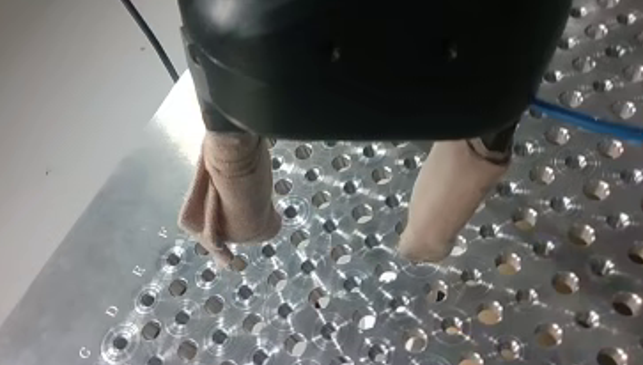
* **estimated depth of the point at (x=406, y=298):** 20 cm
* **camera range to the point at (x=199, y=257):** 24 cm
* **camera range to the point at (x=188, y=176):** 26 cm
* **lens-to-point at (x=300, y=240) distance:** 23 cm
